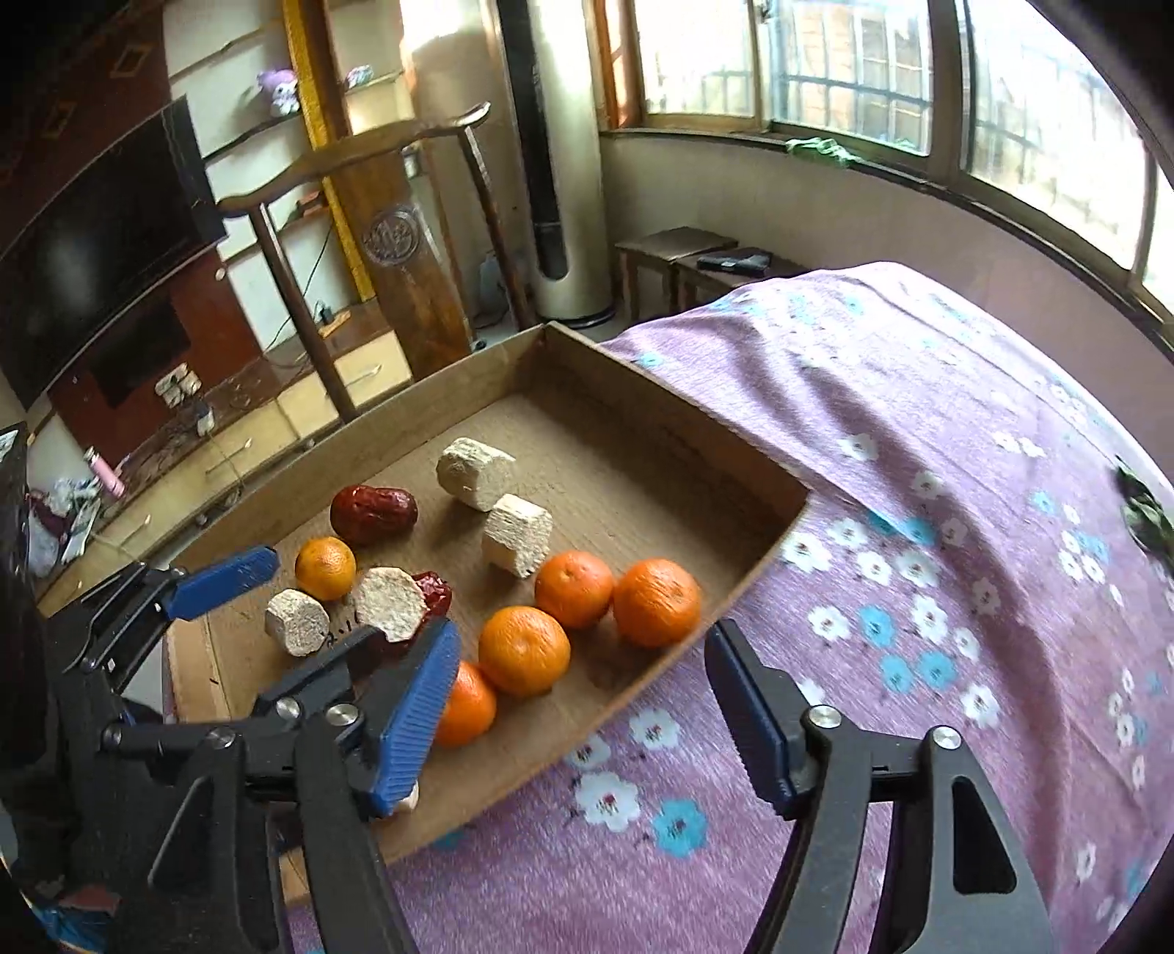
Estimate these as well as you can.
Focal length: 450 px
To reach the cloth @ (960,574), the shallow cardboard tray @ (637,475) would have to move horizontally in the image, toward the right.
Since the cloth @ (960,574) won't move, the orange @ (523,650) must go to the right in the image to meet it.
The horizontal direction the pale chunk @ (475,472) must move in the image to reach the cloth @ (960,574) is right.
the depth move for the shallow cardboard tray @ (637,475) to reach the orange @ (523,650), relative to the camera, is closer
The answer for where the pale chunk is vertically in the image relative to the orange @ (523,650) is up.
In this shot, the vertical image direction of the orange @ (523,650) with respect to the shallow cardboard tray @ (637,475) is down.
